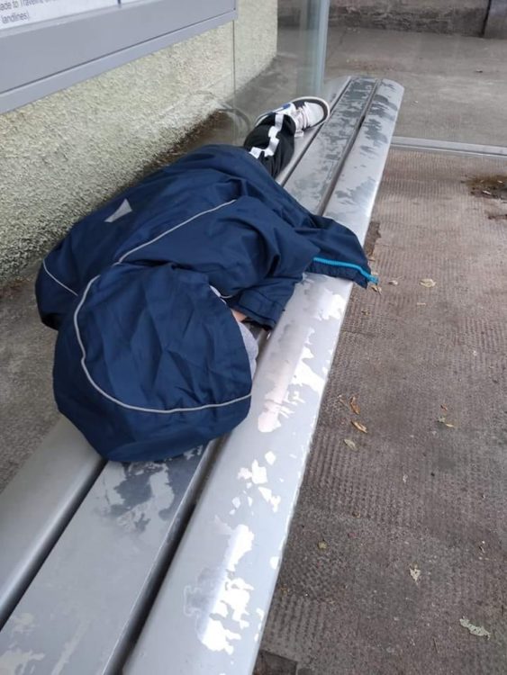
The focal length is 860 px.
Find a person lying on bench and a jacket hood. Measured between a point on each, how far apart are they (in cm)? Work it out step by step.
Person lying on bench: pixel (185, 292), depth ~ 126.7 cm
Jacket hood: pixel (151, 363), depth ~ 120.1 cm
Difference across the image ~ 11.1 cm
Depth difference = 126.7 - 120.1 = 6.6 cm
Straight-line distance = sqrt(difference across the image**2 + depth difference**2) = sqrt(11.1**2 + 6.6**2) = 12.9 cm
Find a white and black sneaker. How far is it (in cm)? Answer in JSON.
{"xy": [302, 112], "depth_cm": 226.2}
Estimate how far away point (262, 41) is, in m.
2.998
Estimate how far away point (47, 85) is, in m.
1.458
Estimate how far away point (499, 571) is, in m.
1.586
